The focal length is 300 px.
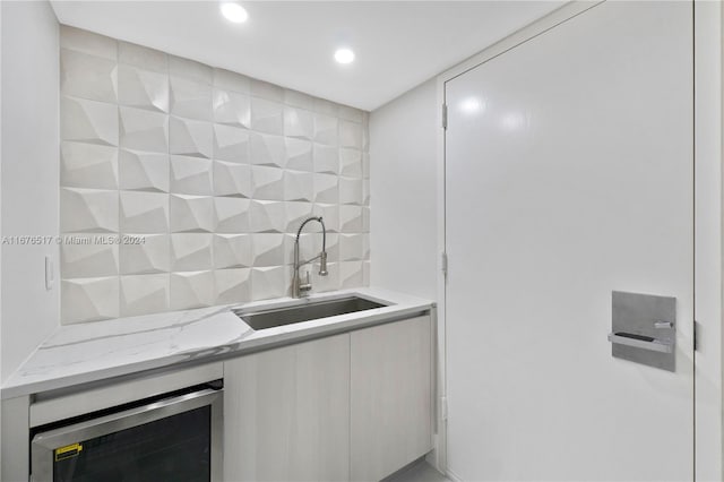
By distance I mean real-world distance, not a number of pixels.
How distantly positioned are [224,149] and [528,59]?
5.10 feet

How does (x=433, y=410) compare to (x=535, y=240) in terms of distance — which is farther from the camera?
(x=433, y=410)

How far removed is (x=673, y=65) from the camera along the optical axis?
0.94 m

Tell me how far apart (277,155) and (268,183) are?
0.62ft

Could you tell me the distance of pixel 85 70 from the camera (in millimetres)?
1363

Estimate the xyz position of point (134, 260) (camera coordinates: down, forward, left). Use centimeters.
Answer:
(10, 147, 110)

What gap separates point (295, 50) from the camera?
4.94 ft

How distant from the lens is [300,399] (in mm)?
1291

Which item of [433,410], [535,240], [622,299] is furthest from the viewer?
[433,410]

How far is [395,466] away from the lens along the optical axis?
5.18 feet

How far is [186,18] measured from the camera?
1.29 metres

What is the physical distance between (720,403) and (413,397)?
3.78ft

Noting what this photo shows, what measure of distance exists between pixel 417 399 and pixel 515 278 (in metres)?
0.86

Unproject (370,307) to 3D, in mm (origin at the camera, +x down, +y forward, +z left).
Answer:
(429, 1971, -55)

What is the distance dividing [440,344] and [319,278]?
0.87 meters

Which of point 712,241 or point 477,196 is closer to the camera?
point 712,241

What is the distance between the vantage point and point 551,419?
1.25 metres

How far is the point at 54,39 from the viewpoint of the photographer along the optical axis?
4.11 ft

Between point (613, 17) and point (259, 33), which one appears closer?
point (613, 17)

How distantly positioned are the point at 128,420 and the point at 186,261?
0.81 meters

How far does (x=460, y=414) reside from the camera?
1609 mm

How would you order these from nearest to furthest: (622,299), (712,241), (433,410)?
1. (712,241)
2. (622,299)
3. (433,410)

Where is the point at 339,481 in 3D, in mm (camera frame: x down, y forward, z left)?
(1109, 1401, 102)
